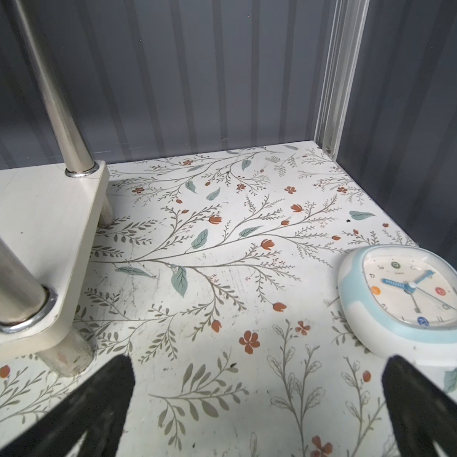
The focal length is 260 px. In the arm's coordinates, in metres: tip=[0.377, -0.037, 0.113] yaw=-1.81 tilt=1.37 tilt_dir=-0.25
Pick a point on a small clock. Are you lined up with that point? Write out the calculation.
Small clock: at (413, 313)
Where the gripper would land if lowered vertically: (251, 451)
Gap right in the image ≈ 0.123 m
Gap up in the image ≈ 0.070 m
Image right, in the arm's axes = (cos(yaw), sin(yaw)) = (cos(-1.81), sin(-1.81)) = (-0.237, -0.972)
Image up, in the arm's axes = (-sin(yaw), cos(yaw)) = (0.972, -0.237)
Move = gap right × image right + gap up × image up = 0.123 × (-0.237, -0.972) + 0.070 × (0.972, -0.237) = (0.039, -0.136) m
Target = tip + move = (0.377, -0.037) + (0.039, -0.136) = (0.416, -0.173) m
Length of the move = √(0.039² + (-0.136)²) = 0.141 m
Lined up (within 0.02 m)? 0.141 ≥ 0.02, so no
